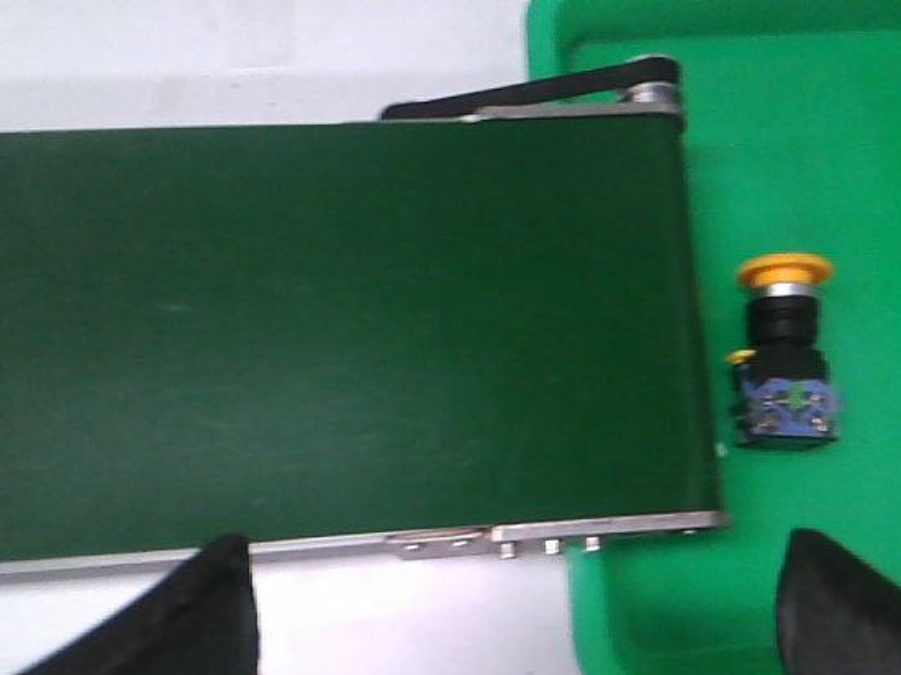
Query: gripper pushed 70 centimetres where it points... still short of the green tray at pixel (869, 135)?
(A) Yes (B) No
Result: B
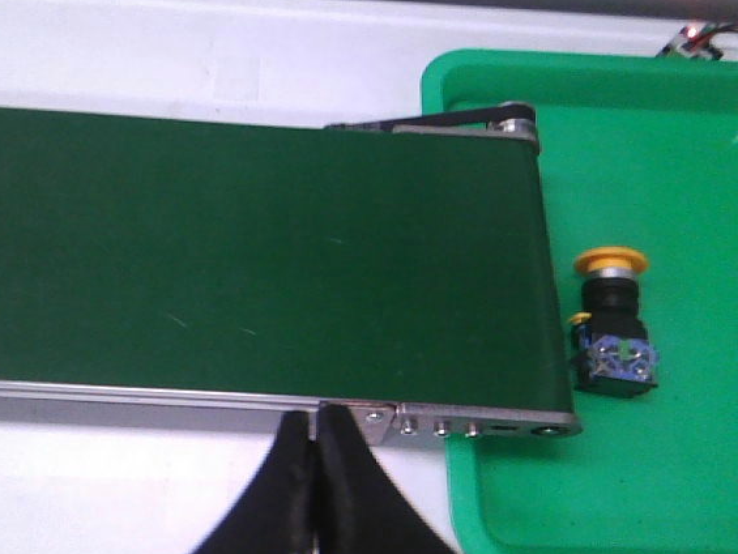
Query: gripper pushed 39 centimetres where it points... still short of the green tray at pixel (621, 512)?
(A) Yes (B) No
Result: B
